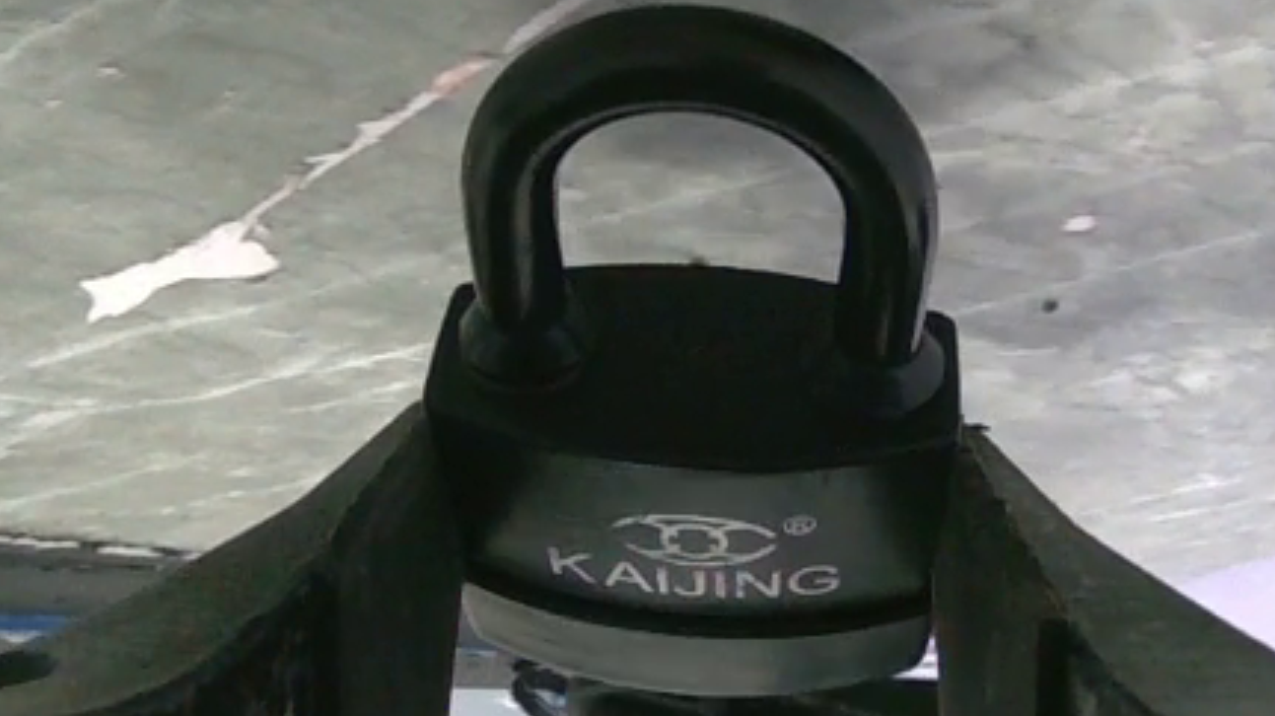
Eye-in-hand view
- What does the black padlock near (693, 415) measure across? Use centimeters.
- Roughly 5.3 cm.
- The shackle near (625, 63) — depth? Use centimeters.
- Roughly 9.9 cm.
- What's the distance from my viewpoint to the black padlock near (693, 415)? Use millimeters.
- Roughly 127 mm.
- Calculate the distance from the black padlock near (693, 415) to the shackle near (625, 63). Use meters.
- Roughly 0.042 m.
